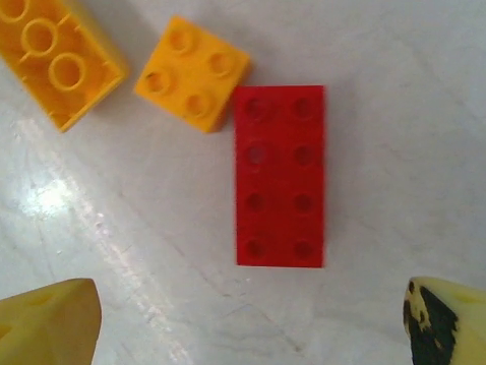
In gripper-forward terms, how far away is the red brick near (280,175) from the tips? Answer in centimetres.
5.1 cm.
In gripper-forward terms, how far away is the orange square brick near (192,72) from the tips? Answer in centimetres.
7.0 cm.
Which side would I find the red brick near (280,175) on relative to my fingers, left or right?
Pretty sure it's right.
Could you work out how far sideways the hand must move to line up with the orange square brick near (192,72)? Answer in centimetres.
Around 2.0 cm to the left.
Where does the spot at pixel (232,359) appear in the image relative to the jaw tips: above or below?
In the image, the spot at pixel (232,359) is below the jaw tips.
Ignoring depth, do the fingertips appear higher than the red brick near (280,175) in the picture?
No.
